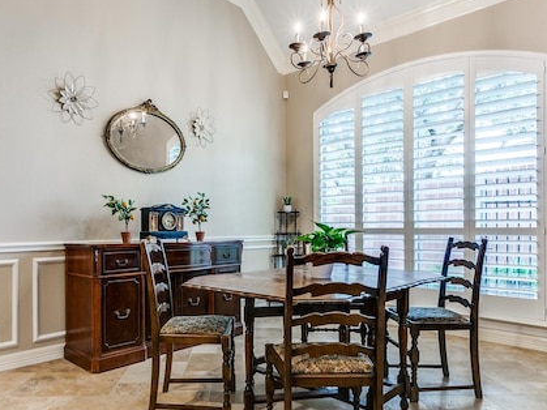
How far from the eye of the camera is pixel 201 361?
3243 mm

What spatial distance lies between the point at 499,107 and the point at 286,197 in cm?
255

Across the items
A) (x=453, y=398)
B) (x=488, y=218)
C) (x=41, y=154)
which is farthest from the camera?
(x=488, y=218)

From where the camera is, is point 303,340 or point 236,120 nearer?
point 303,340

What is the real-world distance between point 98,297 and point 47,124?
150 cm

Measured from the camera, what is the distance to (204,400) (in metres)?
2.49

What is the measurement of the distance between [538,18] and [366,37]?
227cm

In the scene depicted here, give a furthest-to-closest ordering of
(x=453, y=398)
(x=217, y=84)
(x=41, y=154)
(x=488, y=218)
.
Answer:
(x=217, y=84) > (x=488, y=218) > (x=41, y=154) > (x=453, y=398)

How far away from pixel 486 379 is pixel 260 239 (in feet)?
9.45

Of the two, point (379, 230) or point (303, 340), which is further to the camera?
point (379, 230)

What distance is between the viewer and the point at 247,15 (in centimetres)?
512

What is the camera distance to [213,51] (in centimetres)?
466

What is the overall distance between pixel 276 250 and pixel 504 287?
2609mm

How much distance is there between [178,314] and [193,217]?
1.09 meters

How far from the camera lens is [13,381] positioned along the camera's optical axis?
8.77 ft

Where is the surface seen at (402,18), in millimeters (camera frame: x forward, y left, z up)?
(4569, -1364, 1987)

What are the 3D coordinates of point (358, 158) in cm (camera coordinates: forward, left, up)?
(483, -97, 53)

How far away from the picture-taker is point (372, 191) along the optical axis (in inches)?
186

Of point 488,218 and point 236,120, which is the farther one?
point 236,120

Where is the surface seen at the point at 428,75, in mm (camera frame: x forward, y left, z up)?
(4376, -1573, 1325)

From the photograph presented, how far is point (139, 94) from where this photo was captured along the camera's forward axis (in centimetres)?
388

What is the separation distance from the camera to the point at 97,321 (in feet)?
9.56

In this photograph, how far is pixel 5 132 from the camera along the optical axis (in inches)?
117
